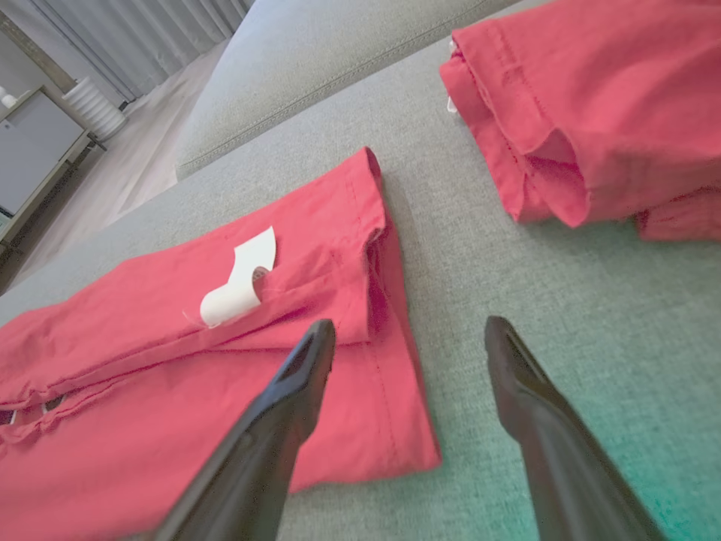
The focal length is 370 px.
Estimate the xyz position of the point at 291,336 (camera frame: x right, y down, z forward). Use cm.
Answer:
(-2.7, 2.6, 14.7)

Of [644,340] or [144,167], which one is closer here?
[644,340]

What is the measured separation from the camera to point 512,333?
0.299 feet

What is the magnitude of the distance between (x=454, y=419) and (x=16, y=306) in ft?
1.48

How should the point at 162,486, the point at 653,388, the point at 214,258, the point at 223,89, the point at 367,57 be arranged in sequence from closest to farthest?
the point at 653,388 < the point at 162,486 < the point at 214,258 < the point at 367,57 < the point at 223,89

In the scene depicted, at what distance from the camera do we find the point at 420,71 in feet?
0.91

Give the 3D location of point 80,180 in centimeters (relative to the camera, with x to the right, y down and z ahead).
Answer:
(-178.1, -56.9, 258.5)

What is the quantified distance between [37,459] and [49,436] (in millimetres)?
12

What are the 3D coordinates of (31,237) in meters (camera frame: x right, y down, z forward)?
(-1.904, -0.185, 2.328)

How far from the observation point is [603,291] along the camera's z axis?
112 millimetres

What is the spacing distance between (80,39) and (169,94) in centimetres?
108.2

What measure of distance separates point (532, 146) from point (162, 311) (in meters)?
0.18

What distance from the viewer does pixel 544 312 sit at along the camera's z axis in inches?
4.63

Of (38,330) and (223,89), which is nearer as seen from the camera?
(38,330)

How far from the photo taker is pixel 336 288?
0.479 feet

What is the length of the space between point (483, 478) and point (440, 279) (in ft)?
0.24

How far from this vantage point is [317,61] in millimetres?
500

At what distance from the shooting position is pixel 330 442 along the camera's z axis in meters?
0.12

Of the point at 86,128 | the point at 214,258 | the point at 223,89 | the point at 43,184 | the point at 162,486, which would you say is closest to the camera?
the point at 162,486

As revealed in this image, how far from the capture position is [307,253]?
0.16m

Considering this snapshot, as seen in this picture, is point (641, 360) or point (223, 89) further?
point (223, 89)

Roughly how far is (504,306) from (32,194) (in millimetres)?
2807

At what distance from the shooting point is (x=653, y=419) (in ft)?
0.29
